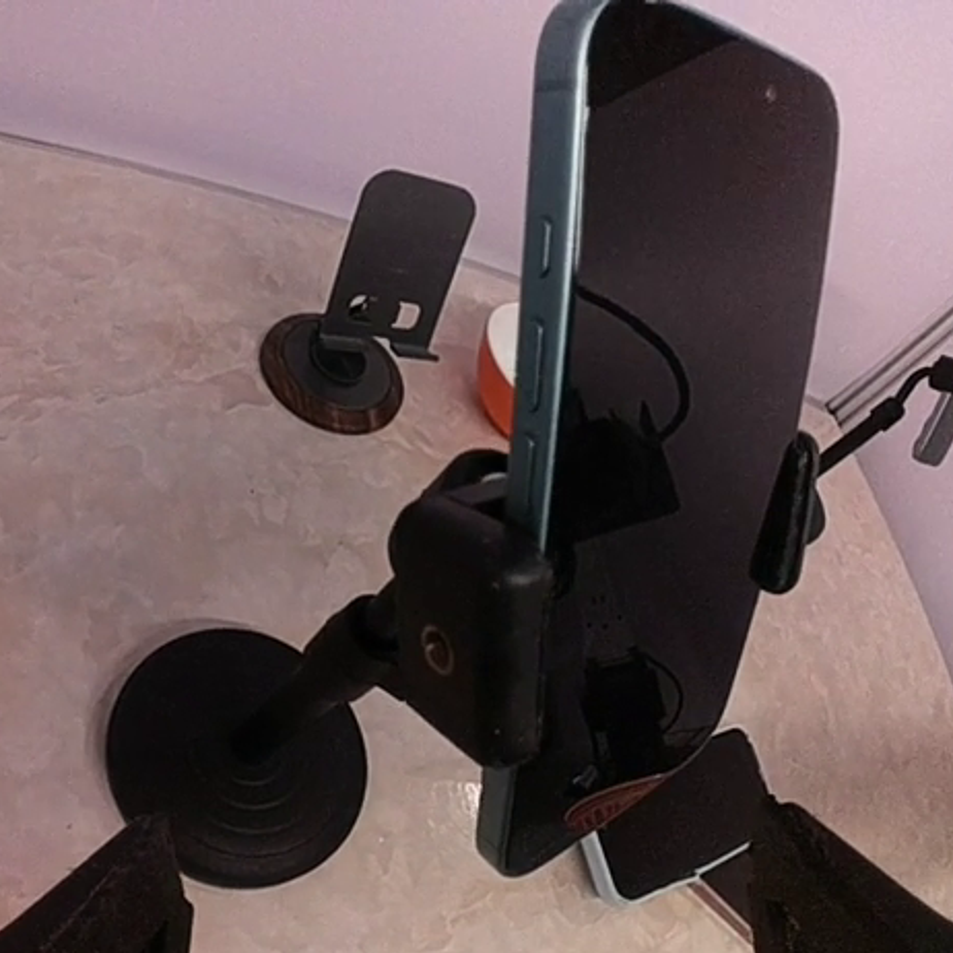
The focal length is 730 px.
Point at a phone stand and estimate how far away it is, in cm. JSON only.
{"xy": [324, 366], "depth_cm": 42.1}
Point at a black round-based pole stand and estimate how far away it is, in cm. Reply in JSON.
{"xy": [256, 819], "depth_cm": 26.2}
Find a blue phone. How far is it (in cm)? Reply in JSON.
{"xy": [683, 145], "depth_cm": 8.3}
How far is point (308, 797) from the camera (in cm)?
28.0
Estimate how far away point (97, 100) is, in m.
0.43
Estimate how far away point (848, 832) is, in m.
0.46
